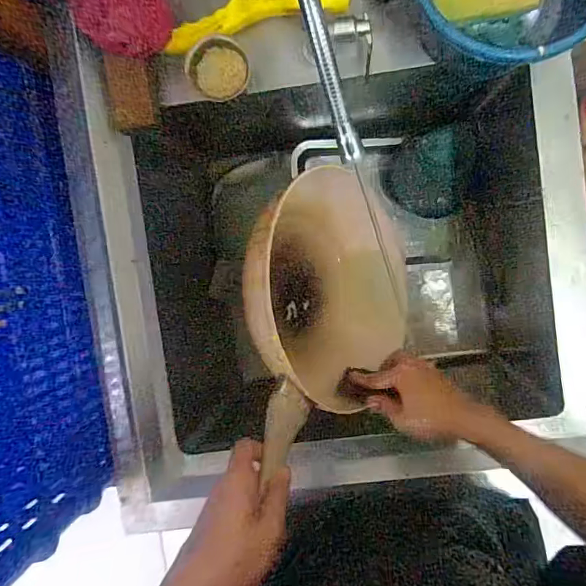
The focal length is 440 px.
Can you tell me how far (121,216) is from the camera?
0.57m

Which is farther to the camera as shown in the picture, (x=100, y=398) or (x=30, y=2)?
(x=100, y=398)

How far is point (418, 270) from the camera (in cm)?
80.5

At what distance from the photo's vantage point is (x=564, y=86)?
0.47 meters

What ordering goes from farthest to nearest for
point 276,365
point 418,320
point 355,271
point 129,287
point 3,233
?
point 418,320 > point 355,271 > point 129,287 > point 3,233 > point 276,365

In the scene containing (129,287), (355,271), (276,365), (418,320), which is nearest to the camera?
(276,365)

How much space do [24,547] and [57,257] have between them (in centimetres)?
31.3

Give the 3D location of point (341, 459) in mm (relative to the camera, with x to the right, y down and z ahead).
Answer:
(69, 225, 604)

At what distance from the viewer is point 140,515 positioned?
61.2 cm

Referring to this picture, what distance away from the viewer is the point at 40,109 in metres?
0.54

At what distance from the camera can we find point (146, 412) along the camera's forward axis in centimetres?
60.1

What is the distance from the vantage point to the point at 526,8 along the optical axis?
16.49 inches

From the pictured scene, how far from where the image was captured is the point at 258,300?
17.64 inches

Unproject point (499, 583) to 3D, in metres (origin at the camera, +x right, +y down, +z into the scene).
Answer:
(0.170, 0.237, 0.354)

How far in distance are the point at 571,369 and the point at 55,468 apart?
0.62 meters

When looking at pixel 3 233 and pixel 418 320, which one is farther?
pixel 418 320

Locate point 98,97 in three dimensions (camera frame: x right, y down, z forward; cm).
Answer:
(-23.9, -24.5, 55.8)

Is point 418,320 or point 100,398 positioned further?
point 418,320

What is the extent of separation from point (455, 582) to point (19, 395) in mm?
472

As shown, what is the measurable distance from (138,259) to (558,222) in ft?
1.73

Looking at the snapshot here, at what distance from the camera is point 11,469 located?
0.49m

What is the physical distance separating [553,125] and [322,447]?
50.4 centimetres

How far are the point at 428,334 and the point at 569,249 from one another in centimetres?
37.0
